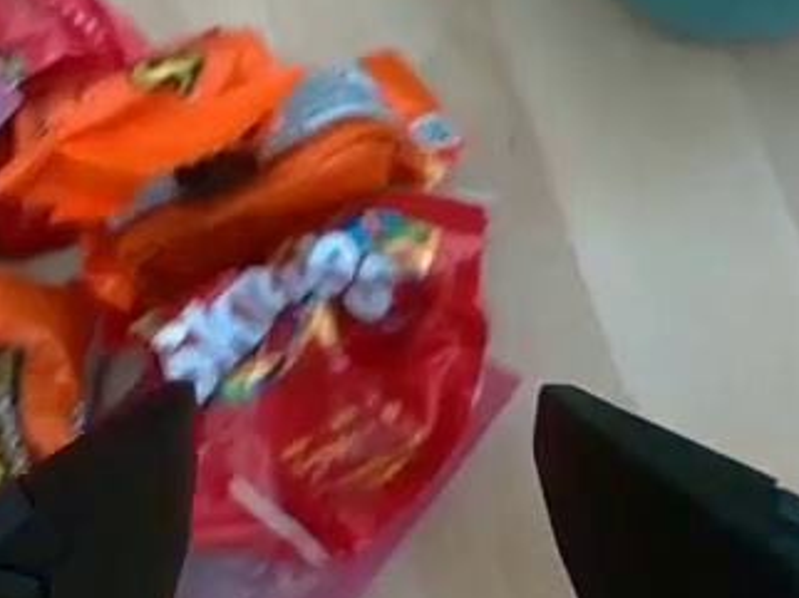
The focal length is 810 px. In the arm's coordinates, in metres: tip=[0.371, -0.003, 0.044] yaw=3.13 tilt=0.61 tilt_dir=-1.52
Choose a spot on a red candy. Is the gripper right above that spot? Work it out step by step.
Red candy: at (331, 378)
Going straight down, the gripper lands at: (370, 418)
Error right in the image ≈ -0.006 m
Error up in the image ≈ 0.007 m
Image right, in the arm's axes = (cos(yaw), sin(yaw)) = (cos(3.13), sin(3.13)) = (-1.000, 0.012)
Image up, in the arm's axes = (-sin(yaw), cos(yaw)) = (-0.012, -1.000)
Move = error right × image right + error up × image up = -0.006 × (-1.000, 0.012) + 0.007 × (-0.012, -1.000) = (0.006, -0.007) m
Goal = tip + move = (0.371, -0.003) + (0.006, -0.007) = (0.377, -0.010) m
Length of the move = √(0.006² + (-0.007)²) = 0.009 m
Lined up (within 0.02 m)? 0.009 < 0.02, so yes
